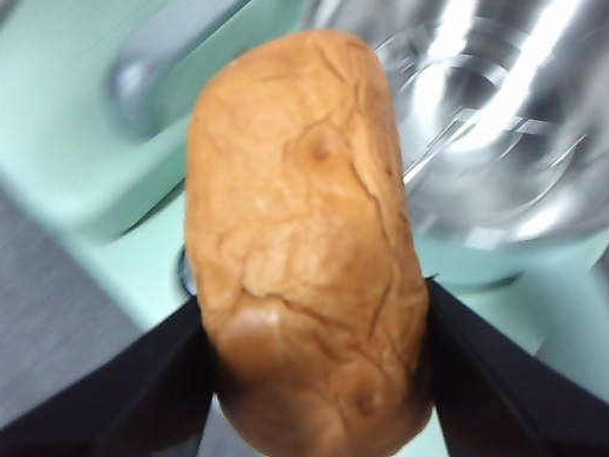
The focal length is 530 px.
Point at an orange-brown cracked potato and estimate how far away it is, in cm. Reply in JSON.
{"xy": [313, 299], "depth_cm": 9.5}
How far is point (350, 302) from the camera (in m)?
0.096
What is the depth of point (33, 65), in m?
0.267
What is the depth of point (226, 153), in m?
0.106
